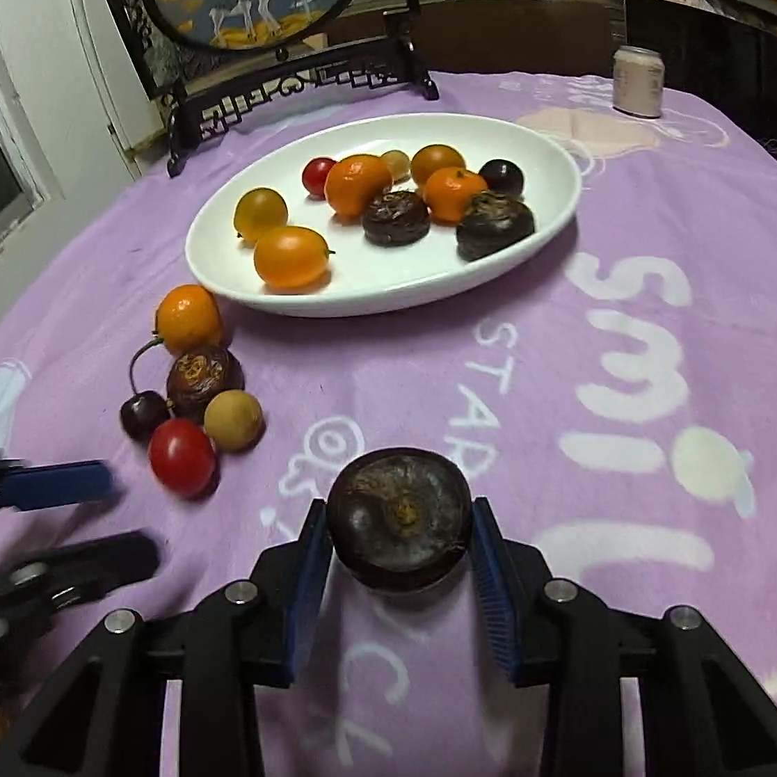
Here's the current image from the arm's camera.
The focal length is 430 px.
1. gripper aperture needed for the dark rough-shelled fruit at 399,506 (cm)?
About 3.7 cm
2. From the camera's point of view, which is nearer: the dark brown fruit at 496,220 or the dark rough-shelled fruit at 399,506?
The dark rough-shelled fruit
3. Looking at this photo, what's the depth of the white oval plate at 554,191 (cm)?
About 22.5 cm
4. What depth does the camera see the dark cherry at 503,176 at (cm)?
About 23.0 cm
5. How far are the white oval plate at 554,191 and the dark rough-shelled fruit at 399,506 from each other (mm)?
About 215 mm
